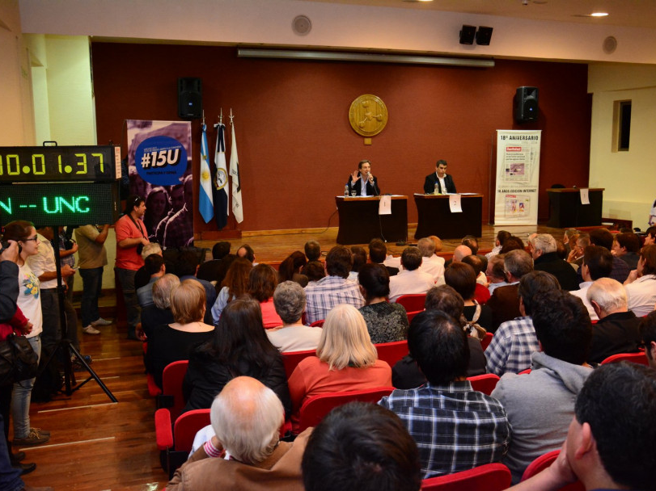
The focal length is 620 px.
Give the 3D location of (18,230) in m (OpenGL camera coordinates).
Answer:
(-1.78, 0.09, -3.51)

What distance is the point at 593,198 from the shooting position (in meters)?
11.2

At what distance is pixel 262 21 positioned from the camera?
8.53 metres

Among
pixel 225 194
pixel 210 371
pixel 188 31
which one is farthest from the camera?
pixel 225 194

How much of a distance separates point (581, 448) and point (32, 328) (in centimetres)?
320

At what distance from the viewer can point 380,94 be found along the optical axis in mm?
10792

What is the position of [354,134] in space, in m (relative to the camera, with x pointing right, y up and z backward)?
(0.47, 1.95, -10.80)

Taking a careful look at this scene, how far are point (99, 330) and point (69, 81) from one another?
13.4ft

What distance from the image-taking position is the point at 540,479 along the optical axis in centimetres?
147

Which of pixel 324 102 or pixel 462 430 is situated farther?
pixel 324 102

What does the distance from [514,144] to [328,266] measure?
26.2ft

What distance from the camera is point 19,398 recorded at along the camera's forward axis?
3.51 meters

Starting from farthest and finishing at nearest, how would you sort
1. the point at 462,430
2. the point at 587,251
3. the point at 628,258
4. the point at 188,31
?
the point at 188,31, the point at 628,258, the point at 587,251, the point at 462,430

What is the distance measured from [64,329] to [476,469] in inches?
130

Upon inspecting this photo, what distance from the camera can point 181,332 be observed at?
11.0ft

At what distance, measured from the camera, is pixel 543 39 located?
10.0 meters

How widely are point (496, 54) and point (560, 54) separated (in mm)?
1151

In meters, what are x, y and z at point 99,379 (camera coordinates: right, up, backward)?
(-1.52, -0.90, -4.08)

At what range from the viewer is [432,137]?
37.1 ft

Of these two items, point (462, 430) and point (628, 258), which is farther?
point (628, 258)

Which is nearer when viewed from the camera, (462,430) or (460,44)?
(462,430)

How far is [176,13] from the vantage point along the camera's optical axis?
8048 mm

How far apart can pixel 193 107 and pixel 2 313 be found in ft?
23.3
